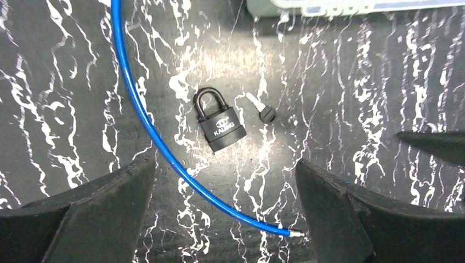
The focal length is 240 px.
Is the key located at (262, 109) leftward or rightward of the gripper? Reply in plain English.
For the key located at (262, 109), it's right.
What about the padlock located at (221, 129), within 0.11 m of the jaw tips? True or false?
false
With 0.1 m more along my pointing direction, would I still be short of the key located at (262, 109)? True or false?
true
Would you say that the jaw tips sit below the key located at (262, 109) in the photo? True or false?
True.
